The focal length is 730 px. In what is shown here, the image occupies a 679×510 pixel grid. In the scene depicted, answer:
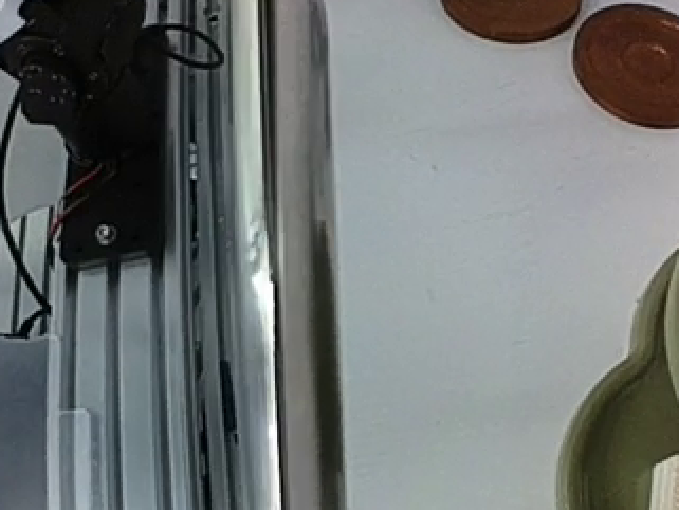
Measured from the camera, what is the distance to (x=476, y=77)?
1.618 ft

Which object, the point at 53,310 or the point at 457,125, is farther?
the point at 457,125

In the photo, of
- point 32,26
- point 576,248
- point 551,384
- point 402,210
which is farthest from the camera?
point 402,210

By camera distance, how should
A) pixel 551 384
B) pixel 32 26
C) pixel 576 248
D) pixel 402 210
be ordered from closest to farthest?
pixel 32 26 → pixel 551 384 → pixel 576 248 → pixel 402 210

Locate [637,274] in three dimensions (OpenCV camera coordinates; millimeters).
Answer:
(179, 9, 412)

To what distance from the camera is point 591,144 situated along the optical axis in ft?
1.501

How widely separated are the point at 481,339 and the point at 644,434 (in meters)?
0.107

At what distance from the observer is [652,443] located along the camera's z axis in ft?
1.186

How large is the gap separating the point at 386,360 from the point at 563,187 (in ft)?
0.522

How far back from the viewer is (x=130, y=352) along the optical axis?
422 millimetres

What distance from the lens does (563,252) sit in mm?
425

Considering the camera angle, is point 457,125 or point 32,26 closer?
point 32,26

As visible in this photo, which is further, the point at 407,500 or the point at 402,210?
the point at 402,210

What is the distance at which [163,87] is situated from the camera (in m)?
0.508

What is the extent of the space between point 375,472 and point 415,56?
0.959ft

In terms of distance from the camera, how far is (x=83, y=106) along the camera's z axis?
404 mm

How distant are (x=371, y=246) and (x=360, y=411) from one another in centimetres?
10.3

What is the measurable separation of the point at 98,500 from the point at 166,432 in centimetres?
5.6

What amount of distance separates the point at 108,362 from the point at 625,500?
0.306 m

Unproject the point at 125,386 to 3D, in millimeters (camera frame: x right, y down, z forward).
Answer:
(-126, 76, 411)

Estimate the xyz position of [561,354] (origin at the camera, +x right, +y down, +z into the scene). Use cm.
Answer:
(12.6, 5.5, 39.7)

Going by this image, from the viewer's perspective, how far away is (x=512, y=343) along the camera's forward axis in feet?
1.326

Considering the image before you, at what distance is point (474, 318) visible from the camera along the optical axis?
0.414 meters
